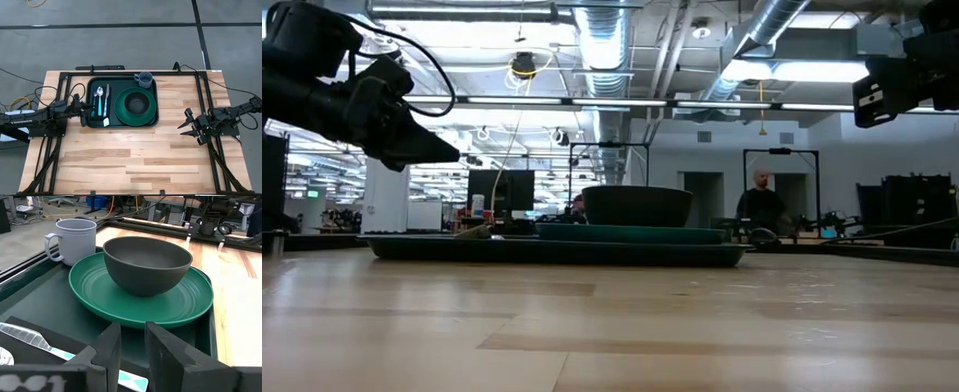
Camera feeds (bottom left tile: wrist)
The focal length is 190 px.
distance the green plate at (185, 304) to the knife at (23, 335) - 0.262 meters
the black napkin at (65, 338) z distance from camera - 0.250 meters
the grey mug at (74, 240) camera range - 0.394 meters
